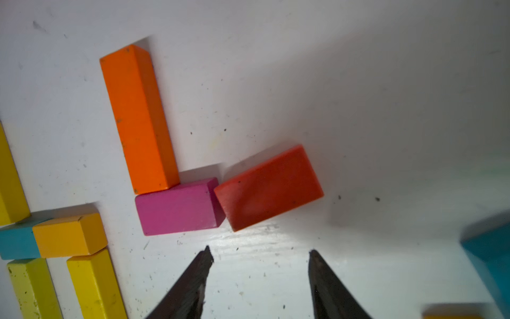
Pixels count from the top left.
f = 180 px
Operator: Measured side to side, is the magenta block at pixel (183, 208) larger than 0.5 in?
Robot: yes
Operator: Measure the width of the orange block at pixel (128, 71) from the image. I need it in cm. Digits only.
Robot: 3.2
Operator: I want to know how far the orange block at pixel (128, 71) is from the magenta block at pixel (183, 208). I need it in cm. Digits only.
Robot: 9.0
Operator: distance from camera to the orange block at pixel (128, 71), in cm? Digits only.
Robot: 11.4
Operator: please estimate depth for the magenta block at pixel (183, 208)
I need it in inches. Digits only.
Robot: 4.7
